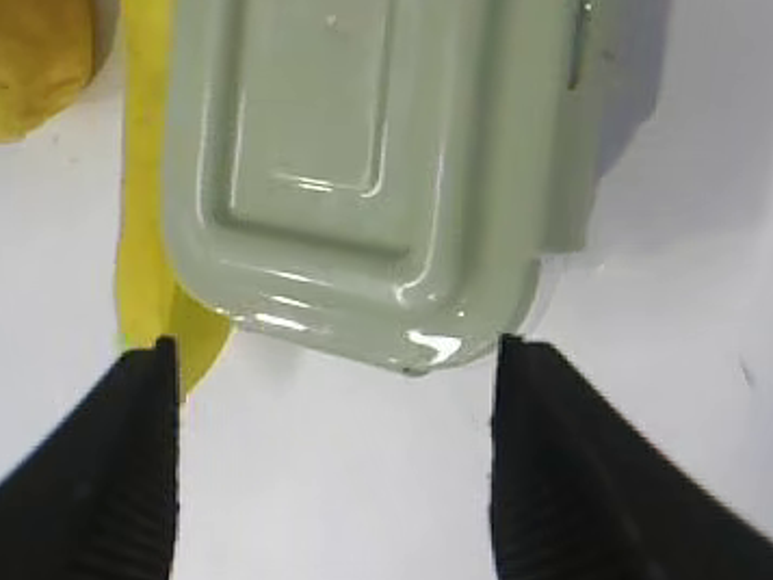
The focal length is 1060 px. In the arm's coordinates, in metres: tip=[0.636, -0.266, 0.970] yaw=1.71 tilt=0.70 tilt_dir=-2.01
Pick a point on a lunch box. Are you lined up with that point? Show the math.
Lunch box: at (377, 37)
Going straight down, the gripper lands at: (699, 263)
Gap right in the picture ≈ -0.050 m
Gap up in the picture ≈ 0.050 m
Picture right, in the arm's axes = (cos(yaw), sin(yaw)) = (cos(1.71), sin(1.71)) = (-0.139, 0.990)
Picture up, in the arm's axes = (-sin(yaw), cos(yaw)) = (-0.990, -0.139)
Move = gap right * picture right + gap up * picture up = -0.050 * (-0.139, 0.990) + 0.050 * (-0.990, -0.139) = (-0.043, -0.056) m
New position = tip + move = (0.636, -0.266) + (-0.043, -0.056) = (0.593, -0.322) m
Distance to move = sqrt((-0.043)^2 + (-0.056)^2) = 0.071 m
Lined up (within 0.02 m)? 0.071 >= 0.02, so no
